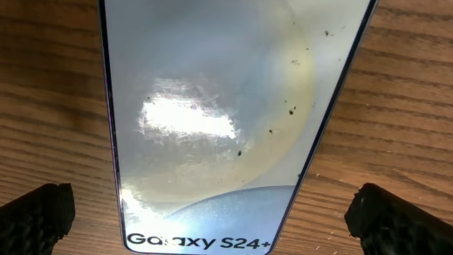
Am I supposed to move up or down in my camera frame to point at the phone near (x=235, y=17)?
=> up
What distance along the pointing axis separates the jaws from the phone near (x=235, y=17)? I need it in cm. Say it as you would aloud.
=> one centimetre
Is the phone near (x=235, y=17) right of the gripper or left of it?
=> right
